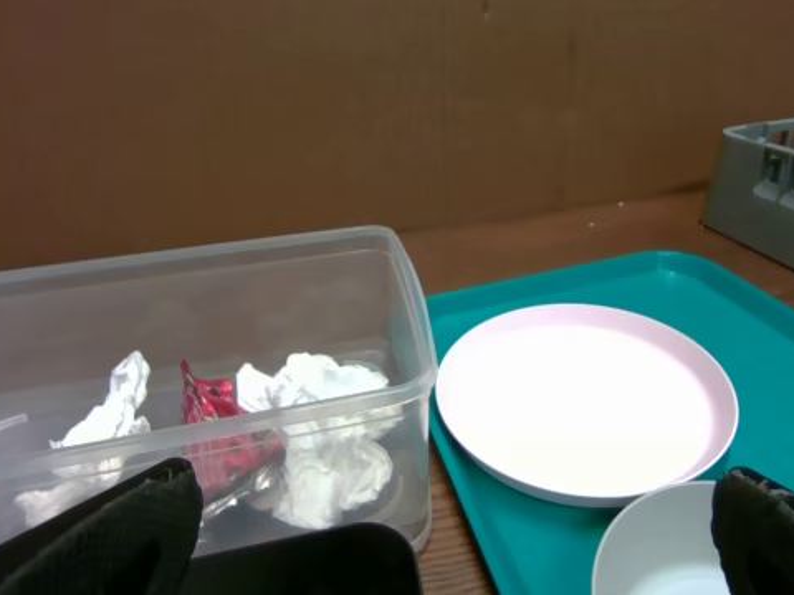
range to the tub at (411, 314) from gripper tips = 7 in.
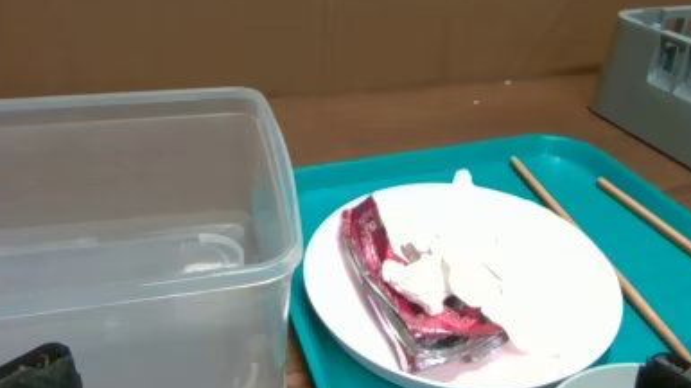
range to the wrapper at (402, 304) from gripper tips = 9 in.
